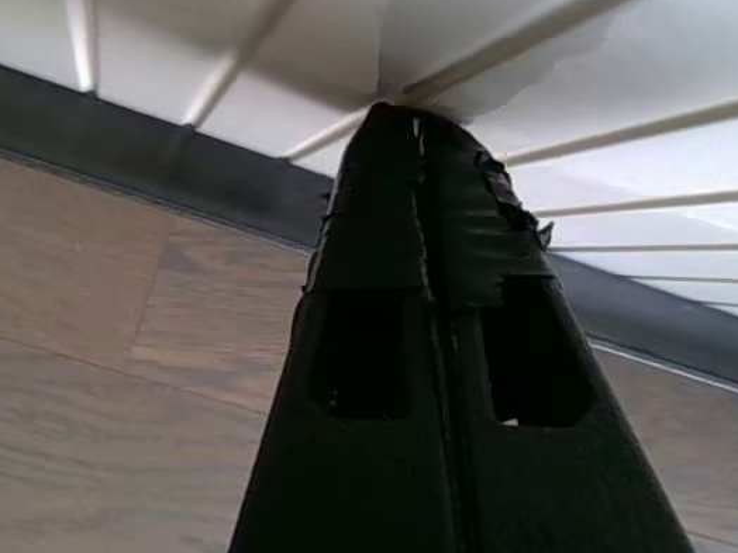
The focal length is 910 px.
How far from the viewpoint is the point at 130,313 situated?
44.9 cm

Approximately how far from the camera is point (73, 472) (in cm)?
44.2

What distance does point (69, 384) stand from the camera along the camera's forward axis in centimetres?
44.1

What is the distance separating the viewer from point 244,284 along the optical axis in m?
0.47

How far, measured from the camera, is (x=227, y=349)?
1.520 ft

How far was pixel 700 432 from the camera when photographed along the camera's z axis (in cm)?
54.6

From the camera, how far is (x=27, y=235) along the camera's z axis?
434mm
